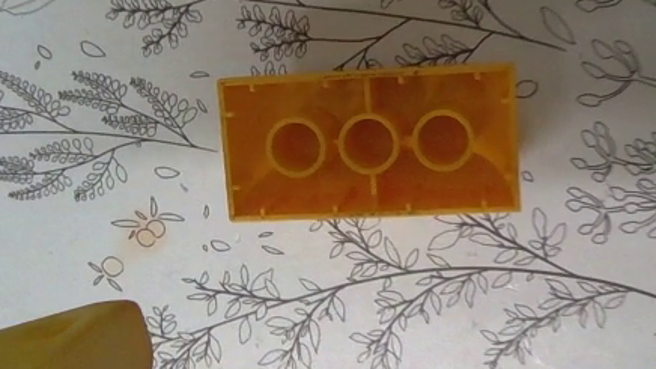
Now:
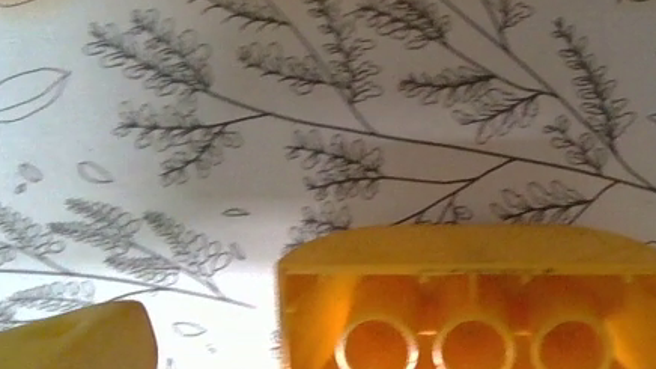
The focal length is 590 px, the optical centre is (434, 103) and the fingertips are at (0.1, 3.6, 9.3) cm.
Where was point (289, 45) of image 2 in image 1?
out of view
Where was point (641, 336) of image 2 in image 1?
[492, 123]
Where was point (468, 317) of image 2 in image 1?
[363, 116]
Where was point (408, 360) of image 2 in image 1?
[319, 152]
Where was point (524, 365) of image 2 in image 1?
[407, 153]
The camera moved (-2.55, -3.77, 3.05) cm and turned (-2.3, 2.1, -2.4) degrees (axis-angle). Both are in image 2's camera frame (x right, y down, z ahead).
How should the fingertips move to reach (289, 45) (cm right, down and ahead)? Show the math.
Same point in image 1: out of view, so can't triangulate
Depth by eye ≈ 11.2 cm
Right of the camera = (x − centre x) × depth ÷ focal length = (289 − 434) × 11.2 ÷ 590 = -2.8 cm
Down from the camera = (y − centre y) × depth ÷ focal length = (45 − 103) × 11.2 ÷ 590 = -1.1 cm
From the fingertips = (right, down, depth) − fingertips = (-2.8, -1.1, 11.2) − (0.1, 3.6, 9.3) = (-2.9, -4.7, 1.9) cm
Between the fingers? no
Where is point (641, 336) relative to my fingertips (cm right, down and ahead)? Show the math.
Same point in image 1: (492, 123)
Lens distortion: small
Corrected for the turn = (492, 123) rotated by (2.3, -2.1, 2.4) degrees = (470, 101)
Disparity in y = 101 − 336 = -235 px
Pixels from centre = 101 − 103 = -2 px
Depth = (focal length × move down − pixels from centre × move ahead) ÷ disparity = (590 × (-3.77) − (-2) × 3.05) ÷ (-235) = (-2224.3 − (-6.1)) ÷ (-235) = -2218.2 ÷ (-235) = 9.4 cm
Right of the camera = (x − centre x) × depth ÷ focal length = (641 − 434) × 9.4 ÷ 590 = 3.3 cm
Down from the camera = (y − centre y) × depth ÷ focal length = (336 − 103) × 9.4 ÷ 590 = 3.7 cm
From the fingertips = (right, down, depth) − fingertips = (3.3, 3.7, 9.4) − (0.1, 3.6, 9.3) = (3.2, 0.1, 0.1) cm
Between the fingers? maybe
